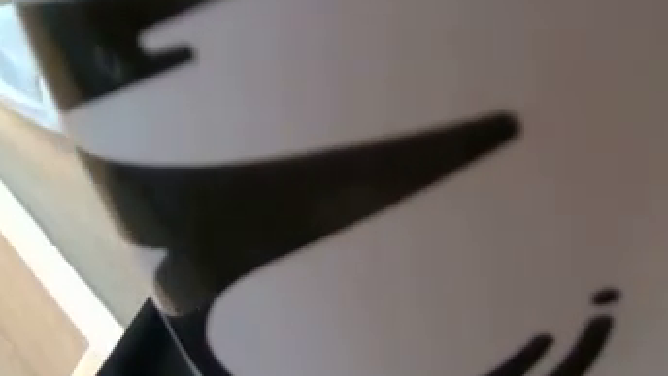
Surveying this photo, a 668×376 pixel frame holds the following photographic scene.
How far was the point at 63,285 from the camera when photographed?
0.912 feet

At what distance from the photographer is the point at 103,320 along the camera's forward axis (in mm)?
268

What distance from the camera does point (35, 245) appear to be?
286 mm

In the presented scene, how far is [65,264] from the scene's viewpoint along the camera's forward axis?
0.280 m

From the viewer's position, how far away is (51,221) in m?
0.297
